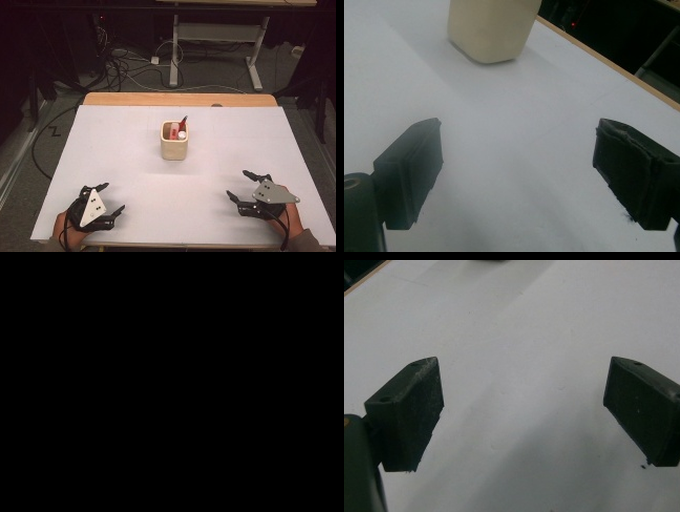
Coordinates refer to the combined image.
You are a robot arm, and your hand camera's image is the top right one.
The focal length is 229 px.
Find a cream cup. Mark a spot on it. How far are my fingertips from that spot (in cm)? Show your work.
Where the fingertips would meet: pixel (518, 139), depth ~ 11.2 cm
Cream cup: pixel (491, 26), depth ~ 23.3 cm
Forward = object depth - fingertip depth = 23.3 - 11.2 = 12.1 cm
Right of the fingertips ~ -1.8 cm
Down from the fingertips ~ -10.8 cm
Total distance = sqrt(forward**2 + right**2 + down**2) = sqrt(12.1**2 + (-1.8)**2 + (-10.8)**2) = 16.3 cm
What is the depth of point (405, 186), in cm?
6.7
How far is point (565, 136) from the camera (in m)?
0.223
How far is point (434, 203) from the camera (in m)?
0.139
